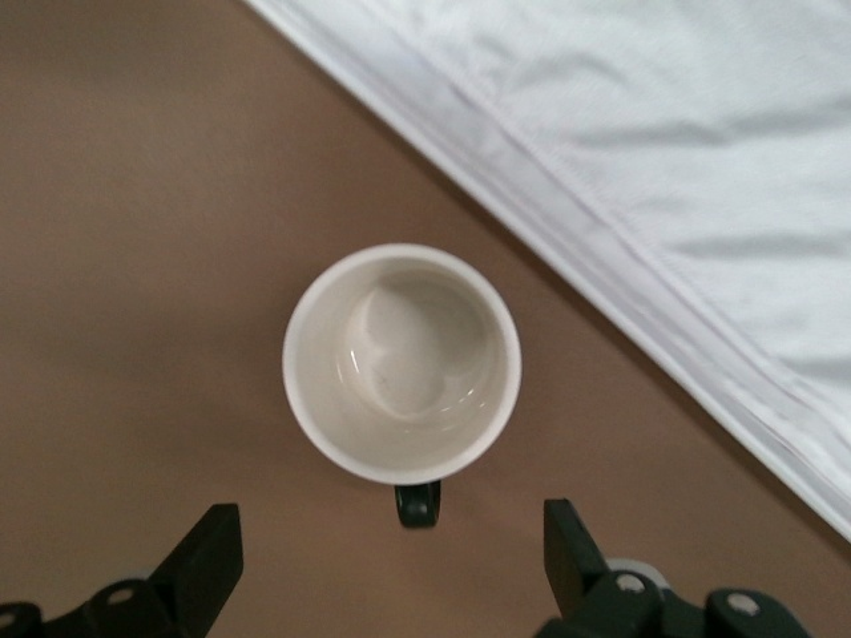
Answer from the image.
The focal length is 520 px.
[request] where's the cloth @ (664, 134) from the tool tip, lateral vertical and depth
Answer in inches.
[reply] 5.4 inches right, then 5.7 inches up, then 4.9 inches forward
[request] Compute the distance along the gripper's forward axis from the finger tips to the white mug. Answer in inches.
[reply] 4.5 inches
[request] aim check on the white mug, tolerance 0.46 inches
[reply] No
